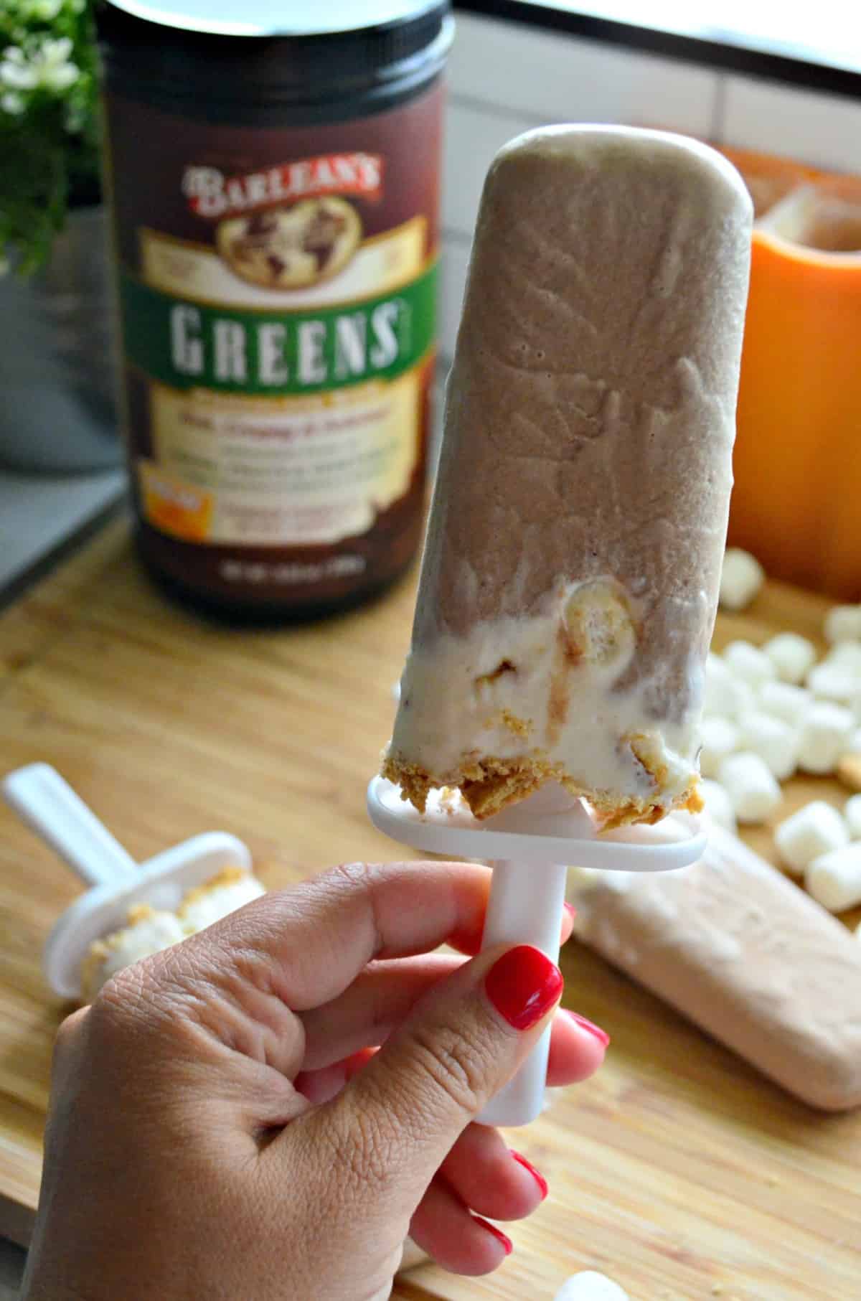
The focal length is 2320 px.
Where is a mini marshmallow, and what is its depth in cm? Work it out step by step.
Position in the image: (809, 835)
Opposite edges: (780, 856), (839, 814)
Span in pixels = sqrt((839 - 780)^2 + (856 - 814)^2) = 72 px
True span ≈ 1.5 cm
Distance from the camera = focal length * true span / span in pixels = 2320 * 1.5 / 72 = 48.3 cm
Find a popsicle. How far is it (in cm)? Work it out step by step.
Position in the image: (580, 480)
Opposite edges: (528, 793), (632, 132)
Span in pixels = sqrt((632 - 528)^2 + (793 - 132)^2) = 669 px
True span ≈ 10.0 cm
Distance from the camera = focal length * true span / span in pixels = 2320 * 10.0 / 669 = 34.7 cm
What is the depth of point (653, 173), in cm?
33.7
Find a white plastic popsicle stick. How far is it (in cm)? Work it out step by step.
Position in the image: (532, 878)
Opposite edges: (524, 800), (540, 1110)
Span in pixels = sqrt((540 - 524)^2 + (1110 - 800)^2) = 310 px
True span ≈ 5.0 cm
Distance from the camera = focal length * true span / span in pixels = 2320 * 5.0 / 310 = 37.4 cm
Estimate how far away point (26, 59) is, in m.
0.541
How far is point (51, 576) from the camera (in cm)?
57.5
